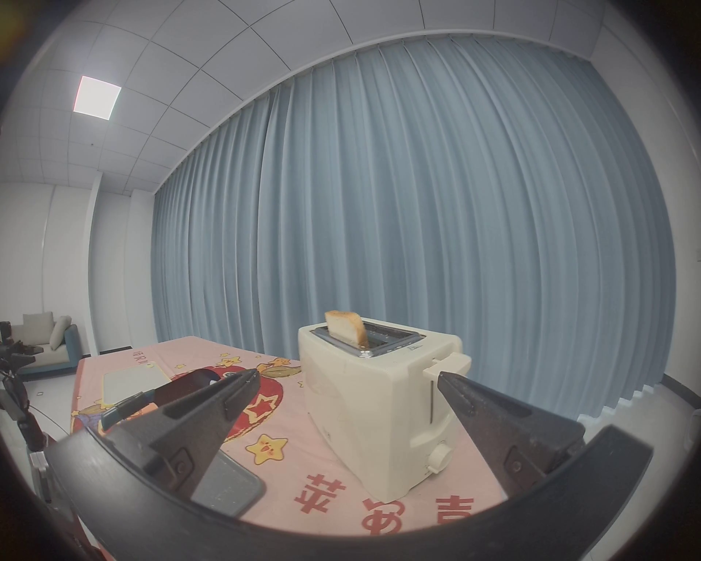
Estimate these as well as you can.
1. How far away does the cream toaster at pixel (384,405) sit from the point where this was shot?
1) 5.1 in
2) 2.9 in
1
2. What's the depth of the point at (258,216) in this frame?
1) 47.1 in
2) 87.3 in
1
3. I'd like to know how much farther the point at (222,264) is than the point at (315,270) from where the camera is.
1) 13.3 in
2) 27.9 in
1
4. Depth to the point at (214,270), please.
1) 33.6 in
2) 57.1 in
2
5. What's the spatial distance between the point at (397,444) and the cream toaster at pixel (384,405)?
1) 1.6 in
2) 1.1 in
1
